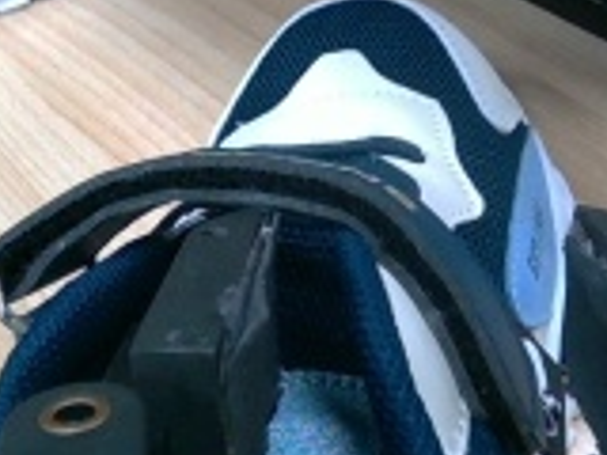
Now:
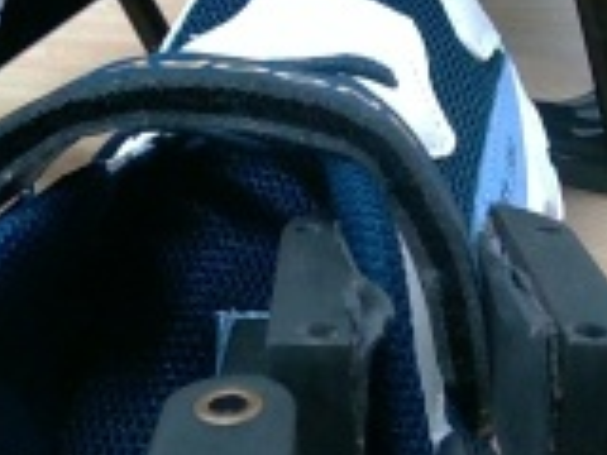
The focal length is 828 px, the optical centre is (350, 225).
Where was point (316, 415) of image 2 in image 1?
on the gripper
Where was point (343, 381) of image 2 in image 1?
on the gripper
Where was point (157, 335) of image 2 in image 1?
hidden
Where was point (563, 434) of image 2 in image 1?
on the gripper
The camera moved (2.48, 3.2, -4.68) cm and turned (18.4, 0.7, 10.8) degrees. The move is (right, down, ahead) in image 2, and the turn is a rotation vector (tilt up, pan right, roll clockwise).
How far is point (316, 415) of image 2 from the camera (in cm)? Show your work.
In image 1: it moves with the camera, so can't triangulate
Estimated depth ≈ 7.6 cm
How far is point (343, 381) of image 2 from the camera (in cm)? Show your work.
In image 1: it moves with the camera, so can't triangulate
Estimated depth ≈ 7.6 cm
